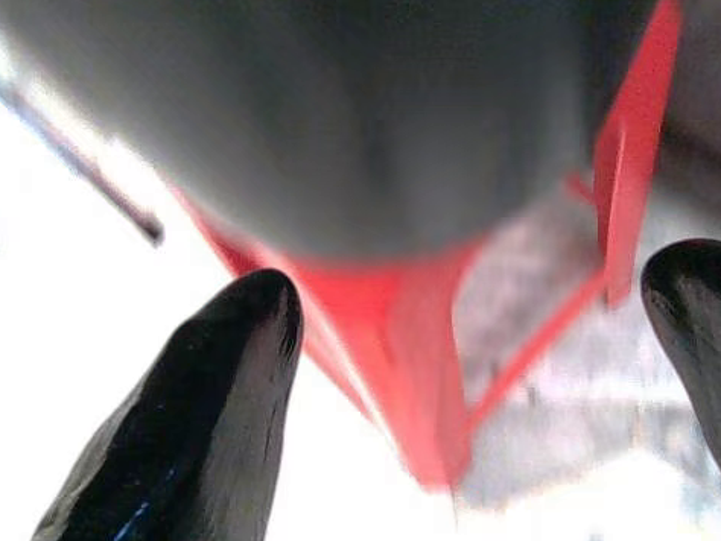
distance from camera to the point at x=454, y=411 (mm): 494
d(the red stool at x=432, y=366, the point at x=662, y=309) (mm): 298
distance from camera to the red stool at x=432, y=366 (mm): 389
depth to the point at x=152, y=236 (mm): 871
